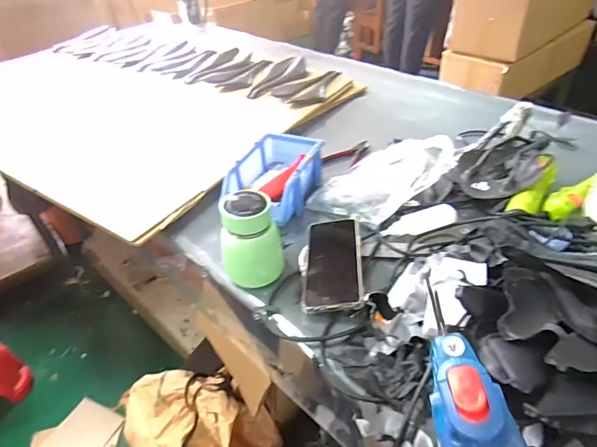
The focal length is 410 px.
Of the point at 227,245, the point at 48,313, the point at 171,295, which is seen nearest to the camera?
the point at 227,245

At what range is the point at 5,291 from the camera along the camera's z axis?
1.71m

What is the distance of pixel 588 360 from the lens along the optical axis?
1.272ft

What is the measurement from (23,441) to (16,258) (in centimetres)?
78.8

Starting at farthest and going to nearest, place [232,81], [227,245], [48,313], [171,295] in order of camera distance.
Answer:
[48,313] > [171,295] > [232,81] > [227,245]

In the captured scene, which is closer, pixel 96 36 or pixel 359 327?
pixel 359 327

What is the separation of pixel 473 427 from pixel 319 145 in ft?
1.90

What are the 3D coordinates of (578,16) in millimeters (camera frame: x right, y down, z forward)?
(1422, -1054, 2068)

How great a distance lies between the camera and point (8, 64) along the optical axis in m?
1.47

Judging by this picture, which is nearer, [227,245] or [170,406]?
[227,245]

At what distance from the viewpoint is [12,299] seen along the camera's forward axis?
68.06 inches

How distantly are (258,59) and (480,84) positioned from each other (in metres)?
1.18

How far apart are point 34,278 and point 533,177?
1902 millimetres

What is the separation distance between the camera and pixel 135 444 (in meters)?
1.16

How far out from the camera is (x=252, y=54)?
124.5 centimetres

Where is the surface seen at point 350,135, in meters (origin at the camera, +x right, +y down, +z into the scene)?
(0.131, -0.222, 1.021)

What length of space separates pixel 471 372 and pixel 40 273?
1.97 meters

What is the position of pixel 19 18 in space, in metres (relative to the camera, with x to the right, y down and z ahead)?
(-1.261, -0.926, 1.838)

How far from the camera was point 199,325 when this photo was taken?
52.67 inches

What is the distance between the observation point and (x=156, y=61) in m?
1.28

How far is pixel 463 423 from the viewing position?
0.569ft

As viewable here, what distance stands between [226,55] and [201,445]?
1095 millimetres

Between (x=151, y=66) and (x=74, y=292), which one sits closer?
(x=151, y=66)
